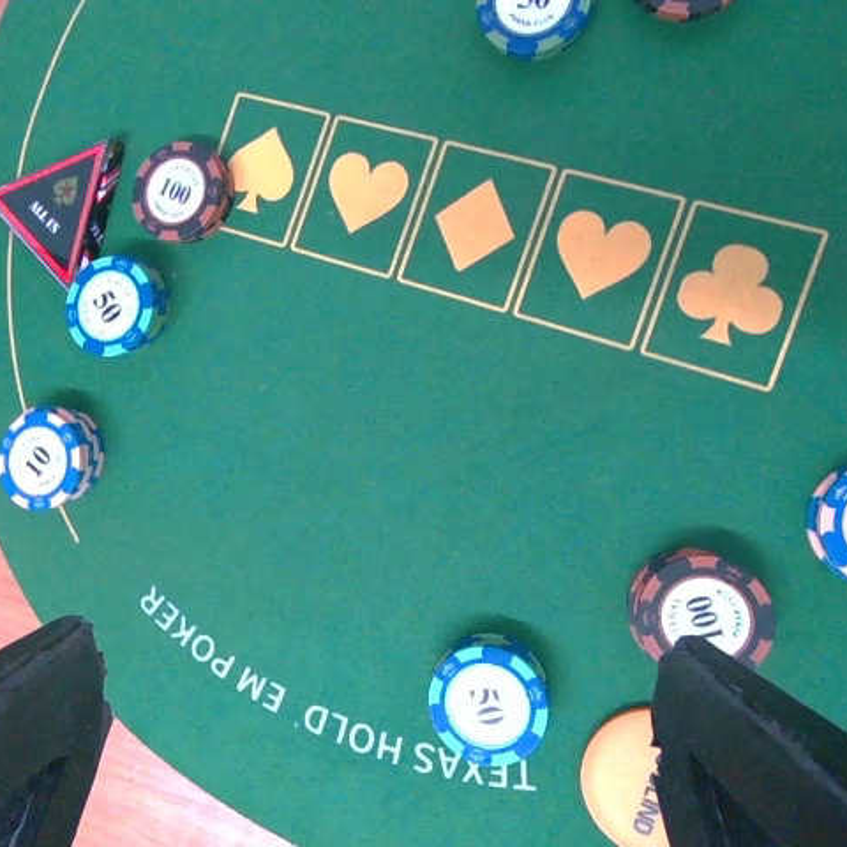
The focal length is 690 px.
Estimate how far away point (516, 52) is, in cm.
24.4
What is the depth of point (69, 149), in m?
0.301
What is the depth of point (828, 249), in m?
0.223
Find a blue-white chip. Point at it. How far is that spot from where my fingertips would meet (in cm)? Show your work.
Where the fingertips would meet: pixel (384, 667), depth ~ 9.5 cm
Blue-white chip: pixel (487, 696), depth ~ 23.1 cm
Forward = object depth - fingertip depth = 23.1 - 9.5 = 13.6 cm
Right of the fingertips ~ 3.6 cm
Down from the fingertips ~ 5.8 cm
Straight-line distance = sqrt(forward**2 + right**2 + down**2) = sqrt(13.6**2 + 3.6**2 + 5.8**2) = 15.2 cm
